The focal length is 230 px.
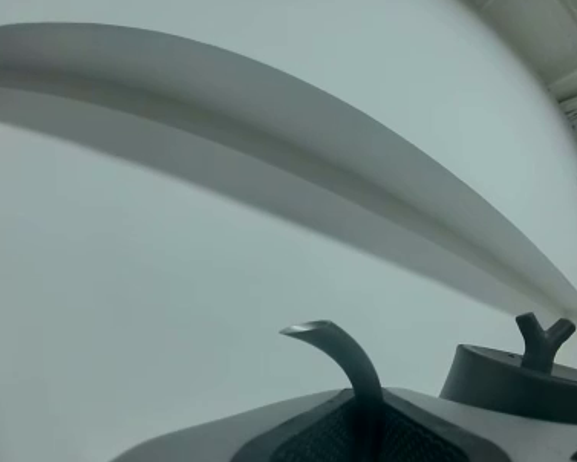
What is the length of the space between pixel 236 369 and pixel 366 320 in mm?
272

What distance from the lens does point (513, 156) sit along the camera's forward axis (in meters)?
0.441

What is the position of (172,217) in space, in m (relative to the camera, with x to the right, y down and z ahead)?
(-0.210, -0.027, 0.427)

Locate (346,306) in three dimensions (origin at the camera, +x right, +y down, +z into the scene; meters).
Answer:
(0.113, 0.152, 0.436)

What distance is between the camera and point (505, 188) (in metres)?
0.395

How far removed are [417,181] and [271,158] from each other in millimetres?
309

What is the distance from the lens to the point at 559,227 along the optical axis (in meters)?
0.443

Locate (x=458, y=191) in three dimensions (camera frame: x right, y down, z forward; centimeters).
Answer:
(34.5, -9.8, 40.0)

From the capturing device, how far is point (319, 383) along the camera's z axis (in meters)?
0.381

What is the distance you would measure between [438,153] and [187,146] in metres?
0.478

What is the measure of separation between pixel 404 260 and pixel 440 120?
1.059 ft

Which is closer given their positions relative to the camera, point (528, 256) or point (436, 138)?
point (436, 138)

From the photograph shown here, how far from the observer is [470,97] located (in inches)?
17.70

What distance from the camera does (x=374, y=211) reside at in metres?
0.511

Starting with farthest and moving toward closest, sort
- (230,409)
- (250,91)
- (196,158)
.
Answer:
(196,158) → (250,91) → (230,409)

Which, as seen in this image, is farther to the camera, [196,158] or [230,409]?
[196,158]

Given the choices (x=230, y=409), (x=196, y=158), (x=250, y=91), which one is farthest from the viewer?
(x=196, y=158)

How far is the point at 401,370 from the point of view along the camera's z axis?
410mm

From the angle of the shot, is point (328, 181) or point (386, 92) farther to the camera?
point (328, 181)

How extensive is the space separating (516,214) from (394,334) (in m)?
0.429

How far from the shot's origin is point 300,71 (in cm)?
34.5

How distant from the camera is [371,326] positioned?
16.97 inches

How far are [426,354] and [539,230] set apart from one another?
19.42 inches
